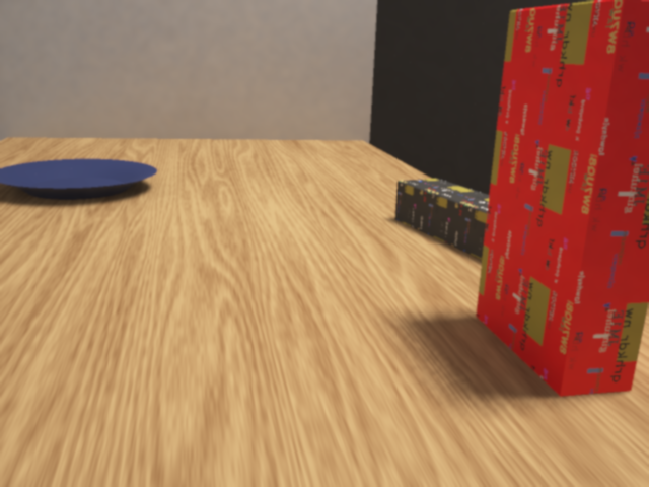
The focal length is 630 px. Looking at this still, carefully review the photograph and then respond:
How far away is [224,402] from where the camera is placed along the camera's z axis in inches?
10.91

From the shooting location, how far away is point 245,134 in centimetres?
108.6

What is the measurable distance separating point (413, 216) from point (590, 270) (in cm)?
29.5

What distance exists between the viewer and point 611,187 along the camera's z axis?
0.867 ft

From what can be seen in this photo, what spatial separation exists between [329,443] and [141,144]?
828 millimetres

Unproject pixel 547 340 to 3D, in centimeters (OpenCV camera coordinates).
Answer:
(10.6, 4.6, 30.1)

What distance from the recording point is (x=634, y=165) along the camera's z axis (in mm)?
263

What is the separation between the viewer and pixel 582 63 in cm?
26.8

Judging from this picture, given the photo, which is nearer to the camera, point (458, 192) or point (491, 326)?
point (491, 326)

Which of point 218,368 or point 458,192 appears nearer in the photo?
point 218,368

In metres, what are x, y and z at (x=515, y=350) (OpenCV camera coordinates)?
(0.100, 0.056, 0.331)

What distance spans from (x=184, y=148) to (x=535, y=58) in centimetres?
73.6

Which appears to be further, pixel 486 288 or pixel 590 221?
pixel 486 288

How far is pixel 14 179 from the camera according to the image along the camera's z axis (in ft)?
2.150

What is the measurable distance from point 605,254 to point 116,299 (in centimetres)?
27.4

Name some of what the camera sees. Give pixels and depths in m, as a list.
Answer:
- plate (75,178): 0.707 m
- box (571,195): 0.278 m

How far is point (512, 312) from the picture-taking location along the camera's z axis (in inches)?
13.11

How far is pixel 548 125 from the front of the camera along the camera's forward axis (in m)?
0.295
